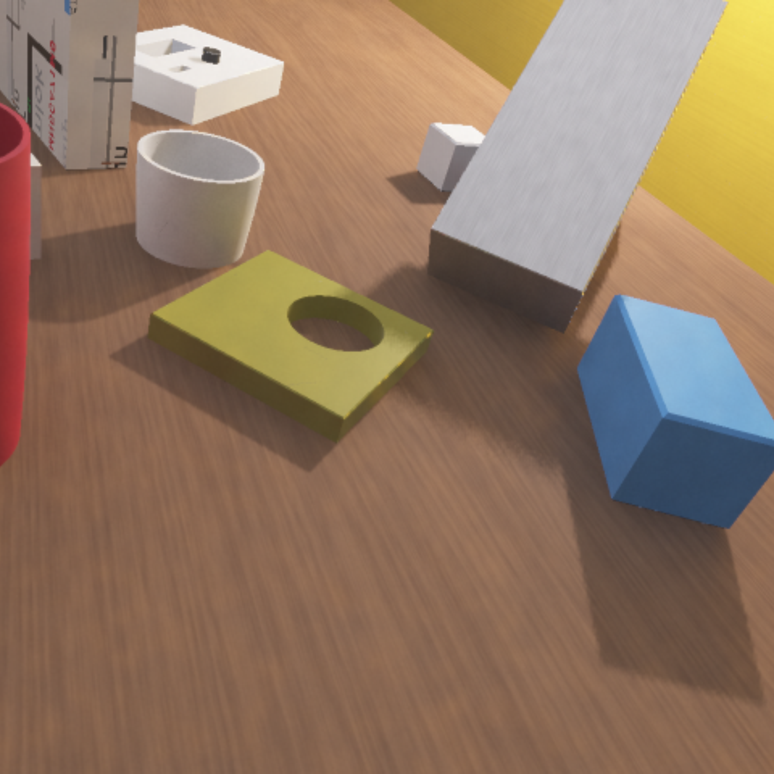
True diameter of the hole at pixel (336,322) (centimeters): 3.5
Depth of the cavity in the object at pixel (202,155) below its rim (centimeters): 3.2
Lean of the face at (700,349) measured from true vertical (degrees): 90
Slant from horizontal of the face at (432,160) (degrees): 90
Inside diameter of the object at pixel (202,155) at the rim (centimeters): 4.4
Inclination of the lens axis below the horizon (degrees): 34
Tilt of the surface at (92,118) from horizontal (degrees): 90
